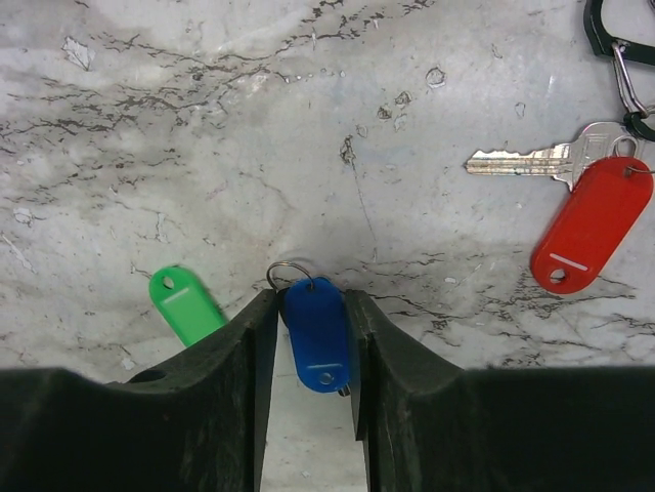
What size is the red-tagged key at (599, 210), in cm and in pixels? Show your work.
Actual span ≈ 4.9 cm
Opposite edges: (546, 288), (635, 159)
Span in pixels = sqrt((635 - 546)^2 + (288 - 159)^2) = 157 px
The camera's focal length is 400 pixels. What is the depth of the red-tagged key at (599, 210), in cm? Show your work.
Distance = focal length * actual span / span in pixels = 400 * 4.9 / 157 = 12.5 cm
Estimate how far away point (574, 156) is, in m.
0.127
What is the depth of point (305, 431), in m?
0.174
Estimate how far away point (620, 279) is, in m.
0.138
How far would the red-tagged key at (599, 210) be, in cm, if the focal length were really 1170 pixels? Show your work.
Distance = focal length * actual span / span in pixels = 1170 * 4.9 / 157 = 36.5 cm
